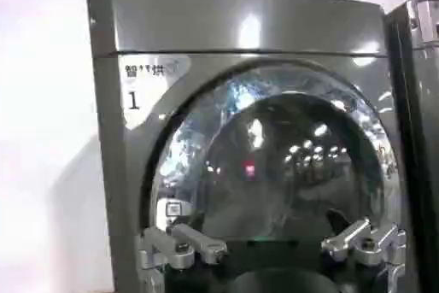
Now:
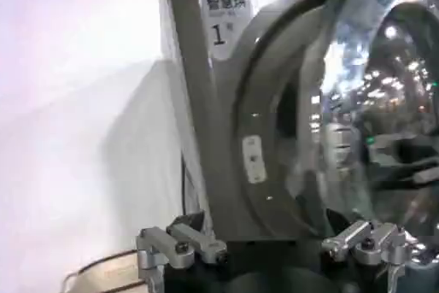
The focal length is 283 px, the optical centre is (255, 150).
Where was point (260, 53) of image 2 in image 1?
[178, 119]
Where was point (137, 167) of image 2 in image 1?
[87, 212]
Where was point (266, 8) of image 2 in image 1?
[186, 77]
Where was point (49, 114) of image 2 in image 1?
[0, 152]
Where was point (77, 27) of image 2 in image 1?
[43, 70]
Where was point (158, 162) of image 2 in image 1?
hidden
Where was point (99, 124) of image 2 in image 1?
[53, 165]
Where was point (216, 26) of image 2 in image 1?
[132, 93]
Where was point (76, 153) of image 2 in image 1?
[23, 194]
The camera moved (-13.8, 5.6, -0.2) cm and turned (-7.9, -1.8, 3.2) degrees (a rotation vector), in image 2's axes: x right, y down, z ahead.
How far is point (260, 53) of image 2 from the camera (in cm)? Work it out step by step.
In image 1: (178, 119)
Lens distortion: small
With the camera's turn undone = (178, 119) rotated by (7.9, 1.8, -3.2) degrees = (183, 83)
Disparity in x = 183 - 260 = -77 px
Pixels from centre = 183 - 255 = -72 px
Depth = (focal length * move right - pixels from centre * move ahead) / disparity = (283 * (-13.8) - (-72) * (-0.2)) / (-77) = (-3905.4 - 14.4) / (-77) = -3919.8 / (-77) = 50.9 cm
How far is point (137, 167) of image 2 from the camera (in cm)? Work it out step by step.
In image 1: (87, 212)
Lens distortion: small
With the camera's turn undone = (87, 212) rotated by (7.9, 1.8, -3.2) degrees = (105, 180)
Disparity in x = 105 - 137 = -32 px
Pixels from centre = 105 - 255 = -150 px
Depth = (focal length * move right - pixels from centre * move ahead) / disparity = (283 * (-13.8) - (-150) * (-0.2)) / (-32) = (-3905.4 - 30) / (-32) = -3935.4 / (-32) = 123.0 cm
